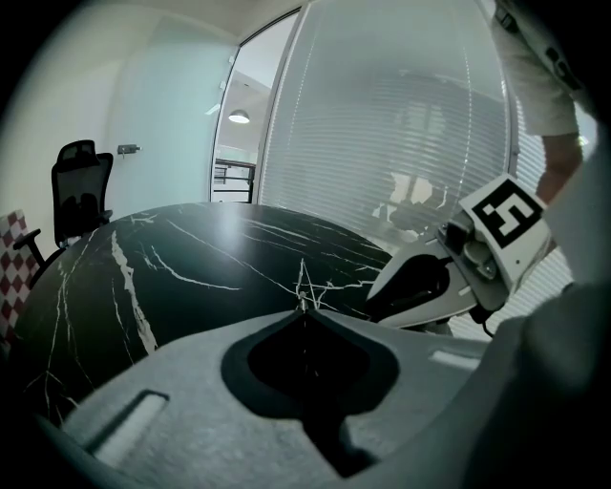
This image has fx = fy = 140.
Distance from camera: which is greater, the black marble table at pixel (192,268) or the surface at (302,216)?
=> surface at (302,216)
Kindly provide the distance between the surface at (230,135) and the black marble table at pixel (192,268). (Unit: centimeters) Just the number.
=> 338.4
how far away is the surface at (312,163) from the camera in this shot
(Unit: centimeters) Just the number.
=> 62.1
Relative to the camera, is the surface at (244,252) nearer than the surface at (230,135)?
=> yes
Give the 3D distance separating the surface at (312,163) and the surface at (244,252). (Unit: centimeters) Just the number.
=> 55.0
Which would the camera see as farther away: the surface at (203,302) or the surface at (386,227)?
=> surface at (386,227)
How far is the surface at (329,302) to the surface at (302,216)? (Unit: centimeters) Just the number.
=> 43.2
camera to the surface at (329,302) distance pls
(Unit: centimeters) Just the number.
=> 18.6
